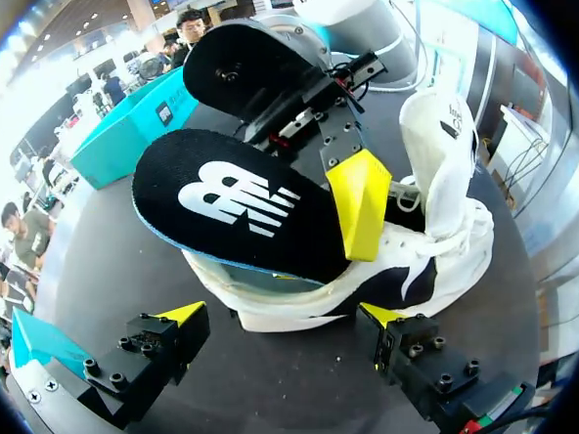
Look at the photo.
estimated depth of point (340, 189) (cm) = 8.6
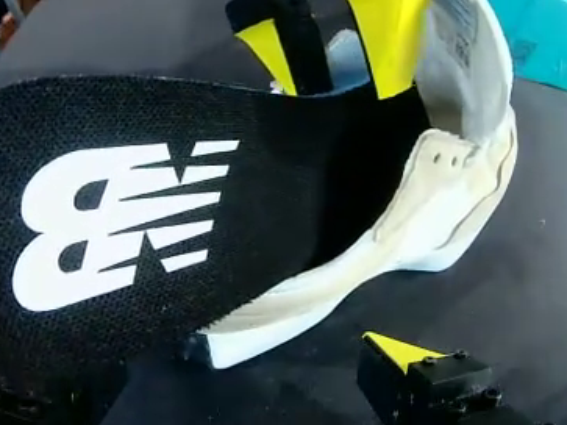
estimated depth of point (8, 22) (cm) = 139.7
